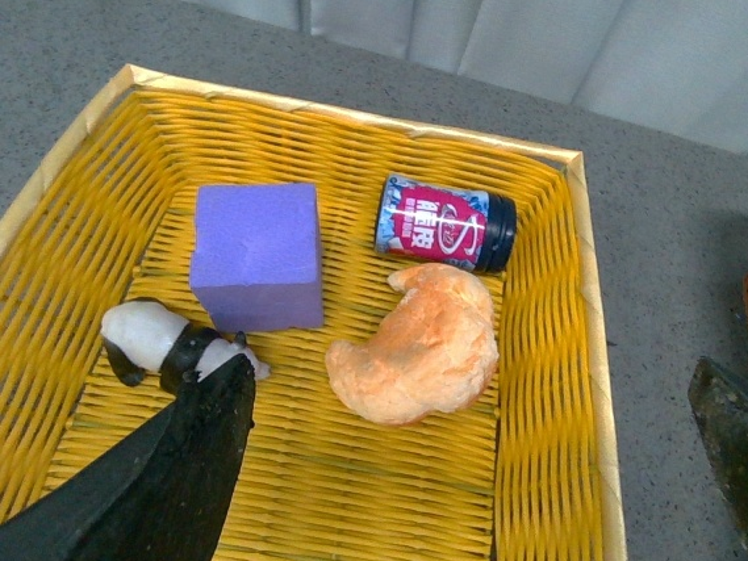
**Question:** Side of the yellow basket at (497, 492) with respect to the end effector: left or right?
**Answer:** Right for the yellow basket at (497, 492).

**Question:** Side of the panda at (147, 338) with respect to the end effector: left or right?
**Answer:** Left for the panda at (147, 338).

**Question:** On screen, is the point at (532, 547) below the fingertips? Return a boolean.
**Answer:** True.

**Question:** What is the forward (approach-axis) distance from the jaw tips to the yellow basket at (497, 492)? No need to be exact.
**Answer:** The yellow basket at (497, 492): 0.10 m.

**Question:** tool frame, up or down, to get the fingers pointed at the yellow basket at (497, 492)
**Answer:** The gripper should go down.

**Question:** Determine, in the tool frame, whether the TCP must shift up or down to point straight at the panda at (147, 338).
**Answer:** Move down.

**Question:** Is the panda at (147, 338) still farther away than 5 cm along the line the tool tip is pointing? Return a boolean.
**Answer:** true

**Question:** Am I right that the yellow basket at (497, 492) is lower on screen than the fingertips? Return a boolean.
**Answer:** True.

